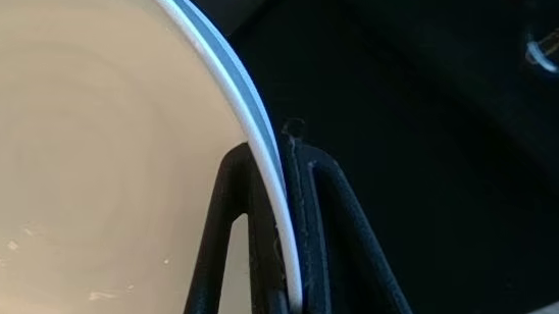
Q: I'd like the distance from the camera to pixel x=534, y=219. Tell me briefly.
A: Roughly 39.7 centimetres.
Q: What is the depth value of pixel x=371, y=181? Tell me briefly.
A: 39.8 centimetres, roughly.
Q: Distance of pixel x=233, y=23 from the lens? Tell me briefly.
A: It's about 39.9 centimetres away.
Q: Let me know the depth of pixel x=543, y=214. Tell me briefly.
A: About 39.7 centimetres.
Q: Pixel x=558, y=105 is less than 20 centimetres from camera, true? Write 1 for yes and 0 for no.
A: 0
